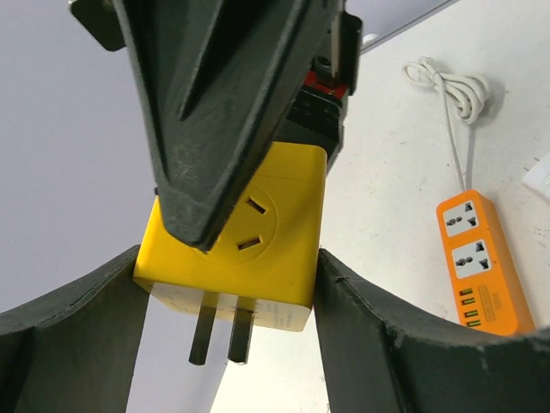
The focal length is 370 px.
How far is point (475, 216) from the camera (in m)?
0.38
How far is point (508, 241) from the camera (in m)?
0.37
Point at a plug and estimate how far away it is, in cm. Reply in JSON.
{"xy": [244, 283], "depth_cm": 11.3}
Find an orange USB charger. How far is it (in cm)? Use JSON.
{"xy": [492, 305], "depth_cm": 33.1}
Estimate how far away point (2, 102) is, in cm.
56.0
